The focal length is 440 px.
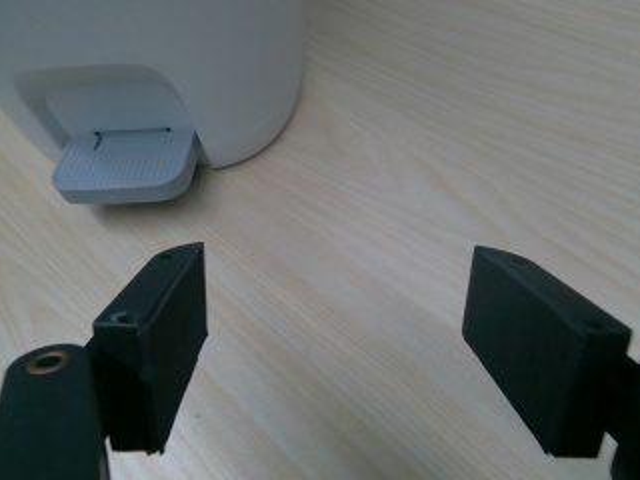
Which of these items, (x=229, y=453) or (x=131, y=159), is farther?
(x=131, y=159)

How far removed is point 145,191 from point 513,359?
0.539 ft

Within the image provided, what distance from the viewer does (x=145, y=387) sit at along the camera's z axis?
0.069m

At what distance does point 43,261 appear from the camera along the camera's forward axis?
0.678ft

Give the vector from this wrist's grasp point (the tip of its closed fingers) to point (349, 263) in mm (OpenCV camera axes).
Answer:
(11, 4, 92)

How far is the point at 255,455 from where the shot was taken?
0.162 metres

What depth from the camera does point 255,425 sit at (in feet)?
0.550

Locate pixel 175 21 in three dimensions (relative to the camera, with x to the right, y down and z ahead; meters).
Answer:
(-0.057, -0.085, 0.165)

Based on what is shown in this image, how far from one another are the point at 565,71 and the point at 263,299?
0.737 ft

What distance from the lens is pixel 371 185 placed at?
0.744ft

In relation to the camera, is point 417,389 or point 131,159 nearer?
point 417,389

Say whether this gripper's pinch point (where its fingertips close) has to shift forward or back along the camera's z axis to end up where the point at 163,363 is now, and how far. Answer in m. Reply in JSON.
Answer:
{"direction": "back", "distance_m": 0.039}

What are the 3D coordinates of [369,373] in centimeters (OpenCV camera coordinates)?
(2.0, 5.4, 17.8)

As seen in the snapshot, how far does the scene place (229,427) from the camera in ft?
0.547

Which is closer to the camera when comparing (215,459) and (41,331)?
(215,459)

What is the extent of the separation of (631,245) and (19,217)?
0.303m

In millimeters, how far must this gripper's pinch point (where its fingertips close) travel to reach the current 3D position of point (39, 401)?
71

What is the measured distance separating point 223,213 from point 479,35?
20.7 cm

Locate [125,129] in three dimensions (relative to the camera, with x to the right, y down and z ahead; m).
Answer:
(-0.098, -0.056, 0.211)

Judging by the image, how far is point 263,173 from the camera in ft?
0.767

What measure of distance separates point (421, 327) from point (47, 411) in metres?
0.155

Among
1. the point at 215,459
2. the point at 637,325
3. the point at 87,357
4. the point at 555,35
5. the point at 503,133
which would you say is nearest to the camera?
the point at 87,357

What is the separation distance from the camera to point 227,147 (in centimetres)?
22.2

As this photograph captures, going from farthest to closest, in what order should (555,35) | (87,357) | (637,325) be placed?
1. (555,35)
2. (637,325)
3. (87,357)

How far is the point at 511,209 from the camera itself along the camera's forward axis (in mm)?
216

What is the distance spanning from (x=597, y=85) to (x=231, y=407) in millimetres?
264

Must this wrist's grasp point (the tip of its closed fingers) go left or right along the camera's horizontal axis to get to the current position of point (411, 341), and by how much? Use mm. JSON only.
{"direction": "right", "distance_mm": 36}
